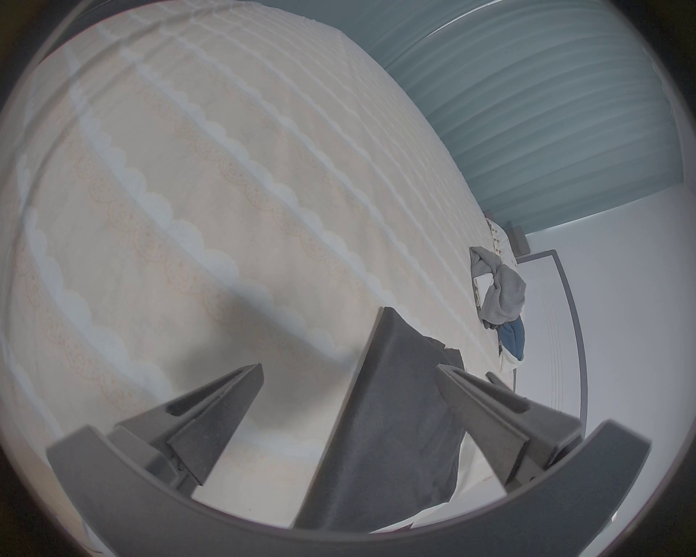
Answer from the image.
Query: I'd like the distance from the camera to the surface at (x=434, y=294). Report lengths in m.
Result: 0.269 m.
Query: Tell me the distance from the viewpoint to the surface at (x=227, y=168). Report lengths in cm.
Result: 11.3 cm.
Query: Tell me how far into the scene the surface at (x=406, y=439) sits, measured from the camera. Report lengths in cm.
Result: 14.5 cm.
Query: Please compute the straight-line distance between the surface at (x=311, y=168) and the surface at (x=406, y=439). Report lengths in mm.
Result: 282 mm.
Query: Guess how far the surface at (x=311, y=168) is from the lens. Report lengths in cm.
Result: 16.6 cm.
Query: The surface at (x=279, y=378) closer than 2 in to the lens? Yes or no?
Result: No.
